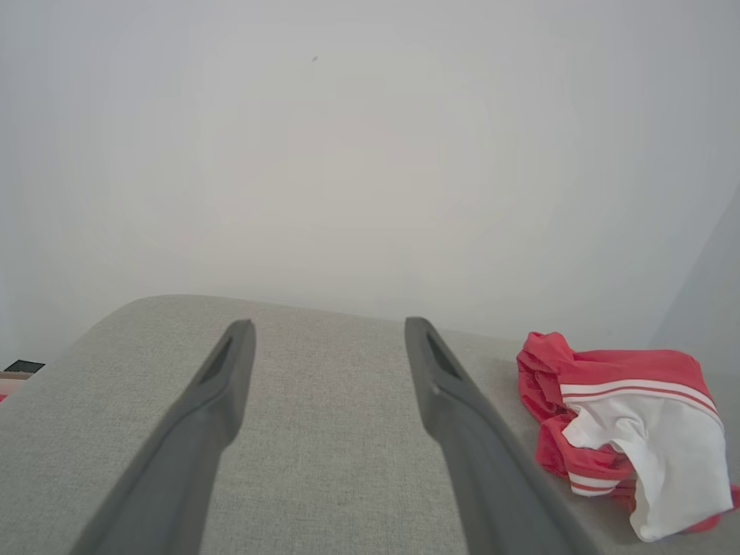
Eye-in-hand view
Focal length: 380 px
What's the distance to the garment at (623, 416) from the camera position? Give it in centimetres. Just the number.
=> 30.4
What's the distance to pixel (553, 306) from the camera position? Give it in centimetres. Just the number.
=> 78.2
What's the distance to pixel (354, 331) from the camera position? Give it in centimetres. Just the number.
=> 50.5
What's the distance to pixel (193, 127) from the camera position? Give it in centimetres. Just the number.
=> 61.9
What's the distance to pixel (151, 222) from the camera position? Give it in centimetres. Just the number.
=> 67.5
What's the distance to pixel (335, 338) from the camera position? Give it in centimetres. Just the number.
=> 47.7
